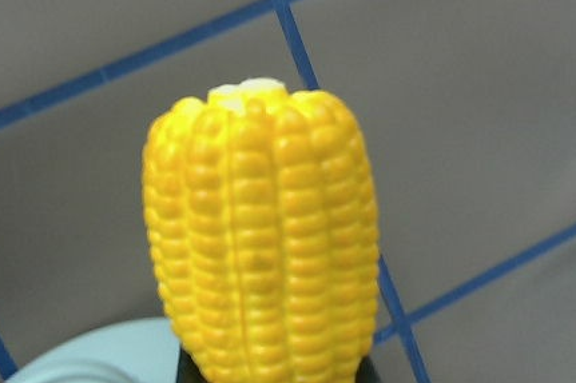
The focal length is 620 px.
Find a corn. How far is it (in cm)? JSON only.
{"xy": [261, 210], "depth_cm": 11.3}
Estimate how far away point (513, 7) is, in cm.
42.5
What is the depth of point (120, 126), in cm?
35.6
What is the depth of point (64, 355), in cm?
35.2
